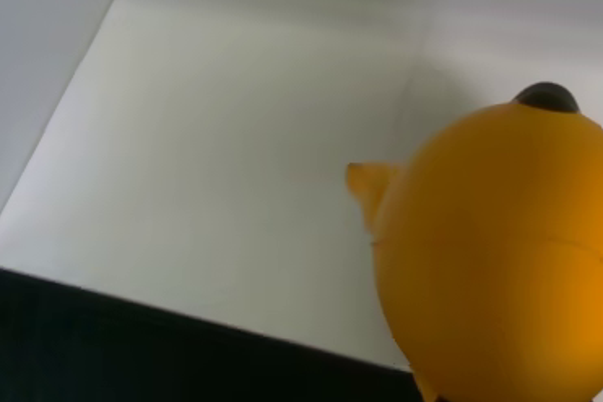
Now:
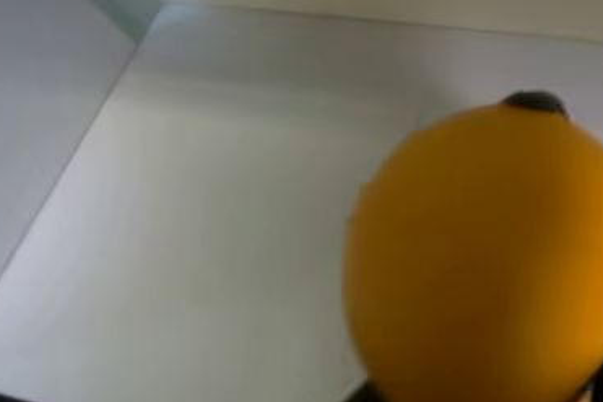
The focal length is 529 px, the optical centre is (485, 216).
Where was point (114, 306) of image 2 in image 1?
[134, 195]
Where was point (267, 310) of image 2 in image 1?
[281, 198]
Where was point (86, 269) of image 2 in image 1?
[105, 161]
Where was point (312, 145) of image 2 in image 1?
[321, 46]
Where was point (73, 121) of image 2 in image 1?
[83, 19]
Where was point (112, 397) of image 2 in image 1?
[138, 276]
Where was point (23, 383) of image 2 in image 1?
[53, 263]
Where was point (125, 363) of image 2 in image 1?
[148, 246]
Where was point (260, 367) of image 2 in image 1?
[276, 248]
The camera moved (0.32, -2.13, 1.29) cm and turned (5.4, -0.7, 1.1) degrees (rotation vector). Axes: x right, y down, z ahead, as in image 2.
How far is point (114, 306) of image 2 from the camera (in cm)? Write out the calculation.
Same point in image 1: (134, 195)
Lens distortion: small
Without the rotation = (134, 195) rotated by (-5.4, 0.7, -1.1) degrees = (143, 252)
Parallax in y = 252 - 306 = -54 px
Pixels from centre = 252 - 216 = 36 px
Depth = (focal length · move down - pixels from centre · move ahead) / parallax = (529 · (-2.13) - 36 · 1.29) / (-54) = (-1126.77 - 46.44) / (-54) = -1173.21 / (-54) = 21.7 cm
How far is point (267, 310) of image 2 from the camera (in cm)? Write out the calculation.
Same point in image 1: (281, 198)
Lens distortion: small
Without the rotation = (281, 198) rotated by (-5.4, 0.7, -1.1) degrees = (288, 252)
Parallax in y = 252 - 310 = -58 px
Pixels from centre = 252 - 216 = 36 px
Depth = (focal length · move down - pixels from centre · move ahead) / parallax = (529 · (-2.13) - 36 · 1.29) / (-58) = (-1126.77 - 46.44) / (-58) = -1173.21 / (-58) = 20.2 cm
